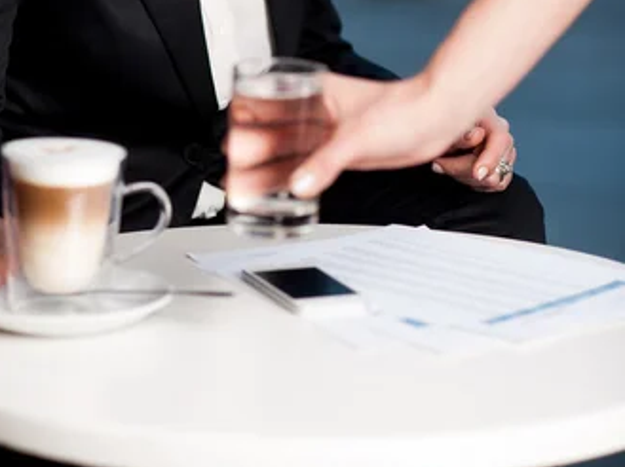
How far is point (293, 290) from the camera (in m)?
2.706
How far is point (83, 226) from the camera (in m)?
2.582
